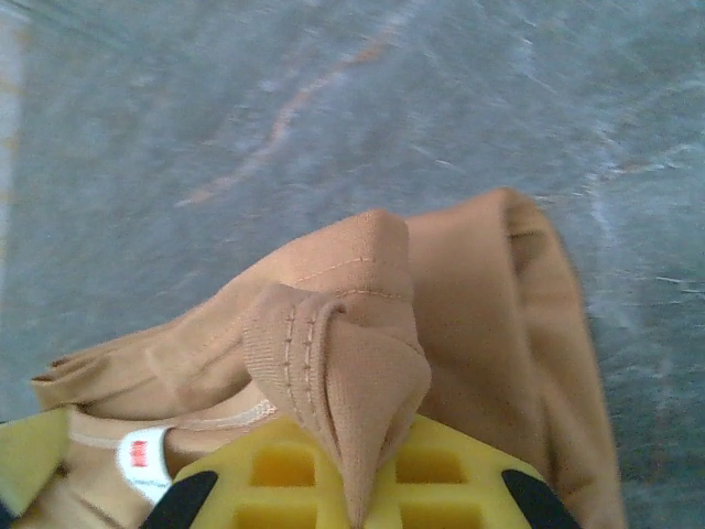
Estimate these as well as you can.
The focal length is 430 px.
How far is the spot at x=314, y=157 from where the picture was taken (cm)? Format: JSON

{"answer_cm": 21.3}

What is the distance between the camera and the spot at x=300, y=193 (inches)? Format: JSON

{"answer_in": 8.6}

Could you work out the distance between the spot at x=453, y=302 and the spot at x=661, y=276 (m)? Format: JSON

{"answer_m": 0.062}

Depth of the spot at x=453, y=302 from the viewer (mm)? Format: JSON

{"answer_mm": 149}

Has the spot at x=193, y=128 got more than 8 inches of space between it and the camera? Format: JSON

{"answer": true}

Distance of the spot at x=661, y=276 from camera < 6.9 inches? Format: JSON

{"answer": true}

